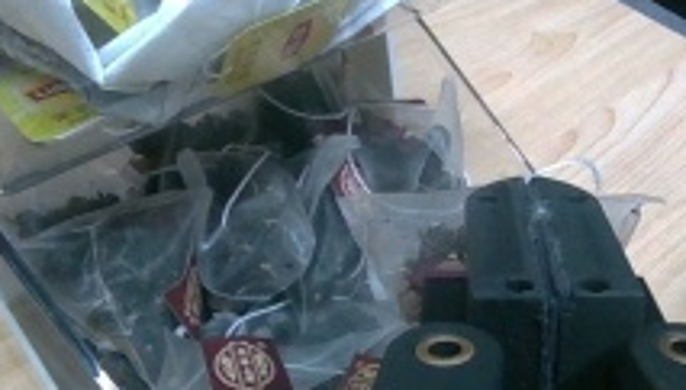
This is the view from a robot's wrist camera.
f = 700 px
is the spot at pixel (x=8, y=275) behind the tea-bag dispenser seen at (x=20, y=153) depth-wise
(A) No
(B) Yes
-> (B)
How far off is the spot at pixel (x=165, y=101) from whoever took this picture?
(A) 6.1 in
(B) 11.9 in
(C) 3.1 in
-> (A)
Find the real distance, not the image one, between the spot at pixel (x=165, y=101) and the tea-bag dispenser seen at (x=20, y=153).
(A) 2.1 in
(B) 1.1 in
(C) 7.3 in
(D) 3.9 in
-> (B)
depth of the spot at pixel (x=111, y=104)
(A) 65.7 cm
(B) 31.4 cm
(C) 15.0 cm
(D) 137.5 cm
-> (C)
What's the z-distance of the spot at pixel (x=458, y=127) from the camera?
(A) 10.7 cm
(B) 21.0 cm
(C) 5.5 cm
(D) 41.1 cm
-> (B)
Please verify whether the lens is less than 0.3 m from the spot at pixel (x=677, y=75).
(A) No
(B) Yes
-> (A)
